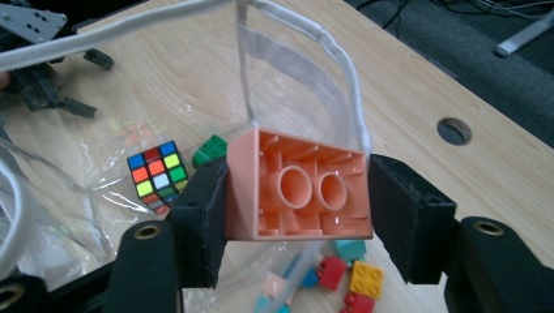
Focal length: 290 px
The surface at [499, 102] vs the surface at [331, 48]: how much deeper into the scene is the first (centimetres)?
=> 105.9
Has the surface at [106, 65] got more than 70 cm of space between it and the camera? (Y/N)
=> N.
Which would the camera see as farther away: the surface at [214, 224] or the surface at [55, 193]?
=> surface at [55, 193]
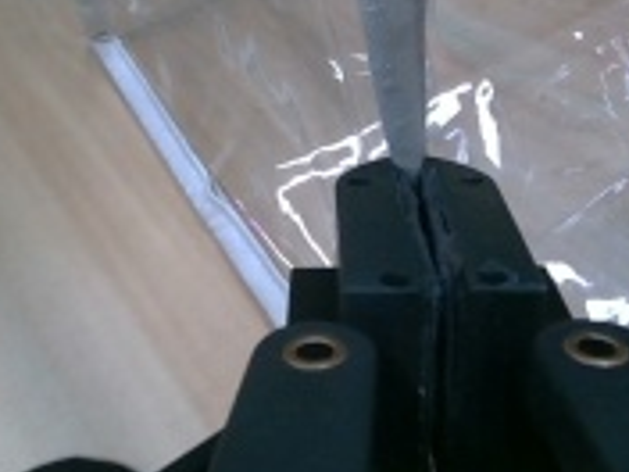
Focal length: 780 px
Has the surface at [441, 445] got more than 10 cm of space between it and the camera? (Y/N)
=> N.
Which would the camera see as farther away: the surface at [330, 62] or the surface at [62, 291]?
=> surface at [330, 62]
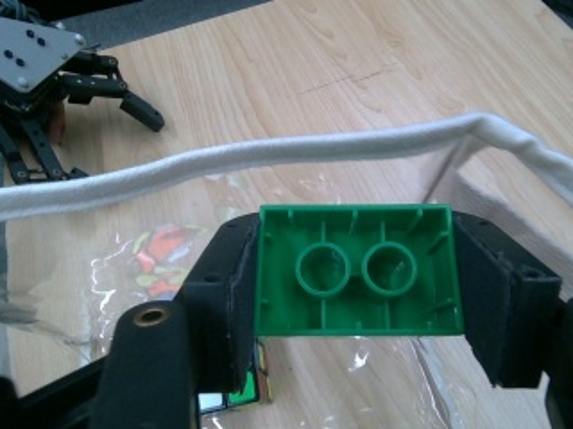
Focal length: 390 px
Has the surface at [36, 142] got more than 20 cm of space between it and the camera? (Y/N)
=> Y.
Which would the camera see as farther away: the surface at [301, 120] or the surface at [319, 370]?
=> surface at [301, 120]
